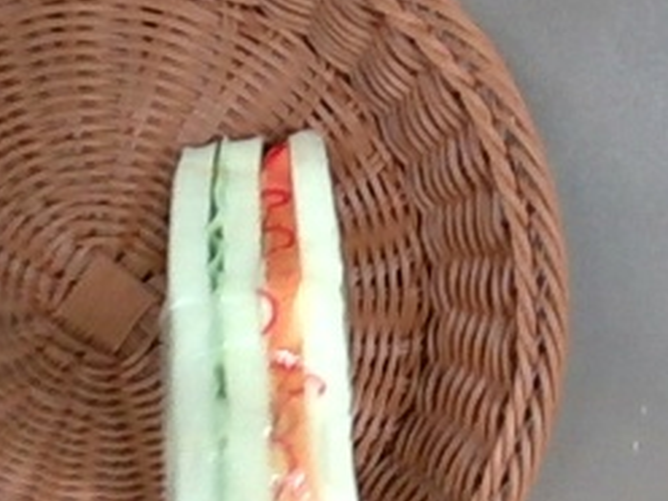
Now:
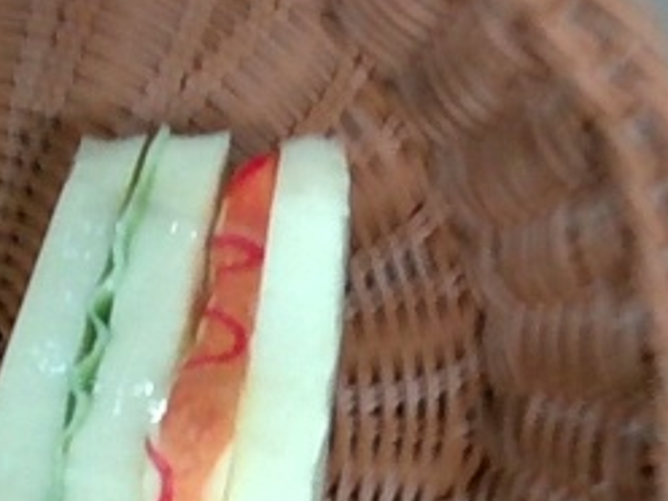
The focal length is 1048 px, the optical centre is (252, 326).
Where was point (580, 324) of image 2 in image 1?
[472, 213]
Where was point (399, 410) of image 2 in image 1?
[373, 281]
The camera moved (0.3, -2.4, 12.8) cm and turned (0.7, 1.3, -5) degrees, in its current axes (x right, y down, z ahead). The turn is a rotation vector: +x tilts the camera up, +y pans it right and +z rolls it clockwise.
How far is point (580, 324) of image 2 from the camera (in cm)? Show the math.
Match in image 1: (472, 213)
Lens distortion: small
With the camera's turn undone = (472, 213) rotated by (-0.7, -1.3, 5) degrees = (455, 245)
Parallax in x = 455 - 580 = -125 px
Pixels from centre = 455 - 252 = 203 px
Depth = (focal length · move right - pixels from centre · move ahead) / parallax = (1048 · 0.3 - 203 · 12.8) / (-125) = (314.4 - 2598.4) / (-125) = -2284 / (-125) = 18.3 cm
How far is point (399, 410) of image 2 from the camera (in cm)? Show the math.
Match in image 1: (373, 281)
Lens distortion: small
With the camera's turn undone = (373, 281) rotated by (-0.7, -1.3, 5) degrees = (352, 304)
Parallax in y = 304 - 410 = -106 px
Pixels from centre = 304 - 326 = -22 px
Depth = (focal length · move down - pixels from centre · move ahead) / parallax = (1048 · (-2.4) - (-22) · 12.8) / (-106) = (-2515.2 - (-281.6)) / (-106) = -2233.6 / (-106) = 21.1 cm
